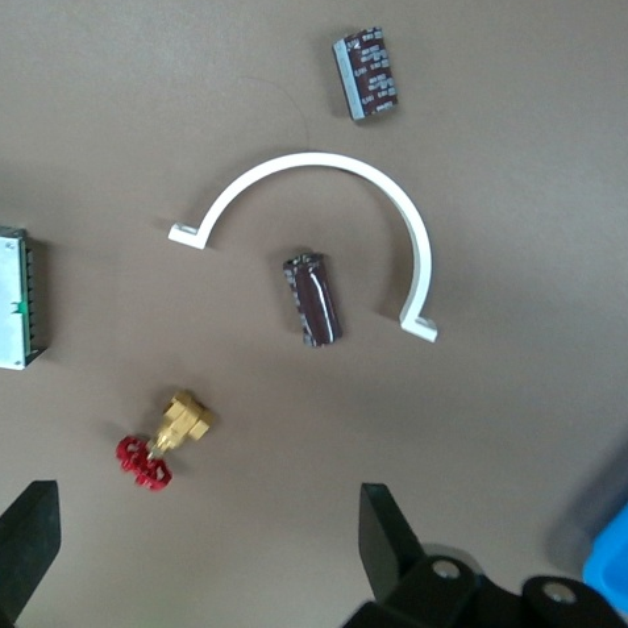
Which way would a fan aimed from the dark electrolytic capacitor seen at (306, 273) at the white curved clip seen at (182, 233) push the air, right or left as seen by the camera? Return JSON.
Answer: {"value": "left"}
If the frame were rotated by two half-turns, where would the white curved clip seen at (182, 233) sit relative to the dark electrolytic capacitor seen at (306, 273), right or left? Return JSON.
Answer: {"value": "left"}
